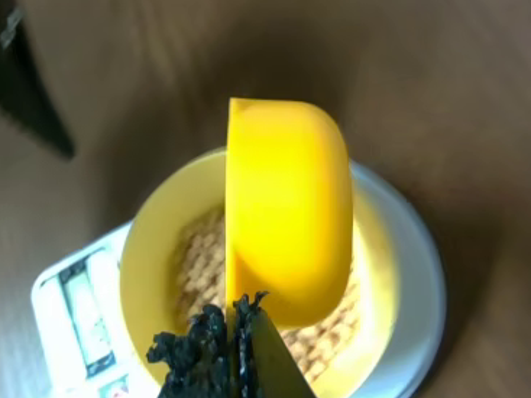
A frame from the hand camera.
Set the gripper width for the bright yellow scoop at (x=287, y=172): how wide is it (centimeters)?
3.2 centimeters wide.
